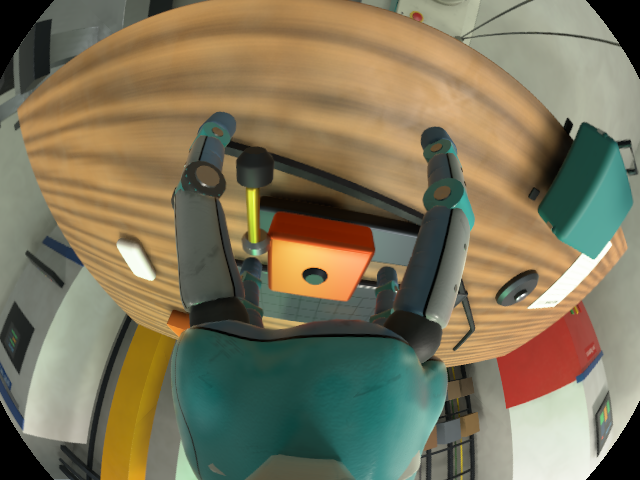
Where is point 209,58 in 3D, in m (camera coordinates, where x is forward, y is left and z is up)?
(0.124, 0.097, 0.159)

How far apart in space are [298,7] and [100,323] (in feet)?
8.931

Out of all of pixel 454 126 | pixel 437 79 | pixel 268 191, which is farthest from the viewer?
pixel 268 191

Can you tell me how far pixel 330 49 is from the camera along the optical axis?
0.124 m

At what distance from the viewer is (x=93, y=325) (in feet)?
3.785

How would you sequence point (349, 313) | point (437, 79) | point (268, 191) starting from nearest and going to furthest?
point (437, 79)
point (268, 191)
point (349, 313)

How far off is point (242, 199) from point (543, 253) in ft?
1.744

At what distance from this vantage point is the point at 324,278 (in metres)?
0.190

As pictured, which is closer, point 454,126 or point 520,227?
point 454,126

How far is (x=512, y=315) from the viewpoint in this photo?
44.0cm

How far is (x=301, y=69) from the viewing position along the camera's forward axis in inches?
5.40

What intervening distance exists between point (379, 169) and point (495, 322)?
623 millimetres

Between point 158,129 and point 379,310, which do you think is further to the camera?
point 158,129

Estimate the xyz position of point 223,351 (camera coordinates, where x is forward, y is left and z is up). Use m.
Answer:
(0.034, 0.018, -0.021)

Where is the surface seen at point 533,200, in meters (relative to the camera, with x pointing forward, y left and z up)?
(0.188, -0.292, 0.054)

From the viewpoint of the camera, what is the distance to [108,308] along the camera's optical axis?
141.4 cm

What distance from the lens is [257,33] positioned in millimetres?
113

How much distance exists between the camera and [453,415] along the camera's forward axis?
2191 mm

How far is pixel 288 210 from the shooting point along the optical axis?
212 millimetres

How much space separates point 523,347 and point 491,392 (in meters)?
1.976

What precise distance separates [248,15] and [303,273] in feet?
0.769

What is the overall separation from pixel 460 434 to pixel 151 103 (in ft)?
13.332

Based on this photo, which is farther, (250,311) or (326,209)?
(326,209)
